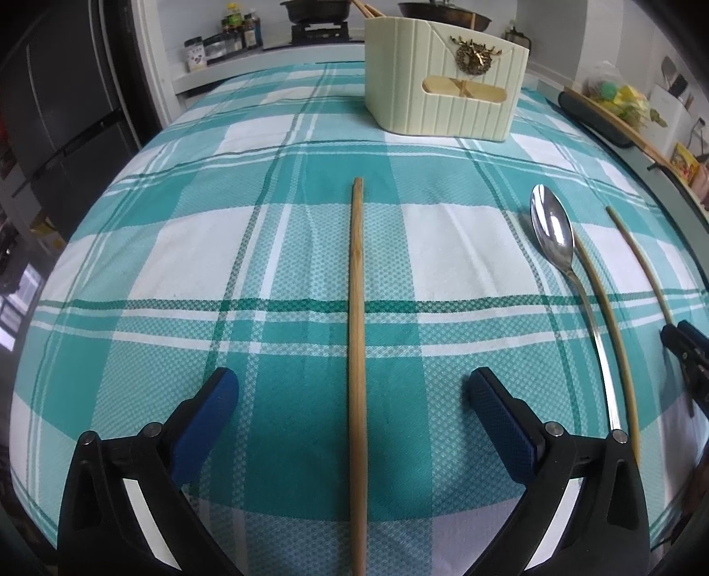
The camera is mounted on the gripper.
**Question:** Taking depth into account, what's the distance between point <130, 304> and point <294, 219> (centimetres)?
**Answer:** 12.0

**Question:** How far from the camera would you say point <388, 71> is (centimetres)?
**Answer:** 18.8

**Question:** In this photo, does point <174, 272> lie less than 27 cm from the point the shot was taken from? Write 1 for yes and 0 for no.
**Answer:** 1

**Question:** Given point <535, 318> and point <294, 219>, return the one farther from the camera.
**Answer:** point <294, 219>

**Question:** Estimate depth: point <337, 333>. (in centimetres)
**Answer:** 12.1

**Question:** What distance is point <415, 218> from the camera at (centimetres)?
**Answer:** 16.2

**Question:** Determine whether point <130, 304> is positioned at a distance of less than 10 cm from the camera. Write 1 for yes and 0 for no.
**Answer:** 0

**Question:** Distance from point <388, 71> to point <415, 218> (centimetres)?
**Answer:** 15.9

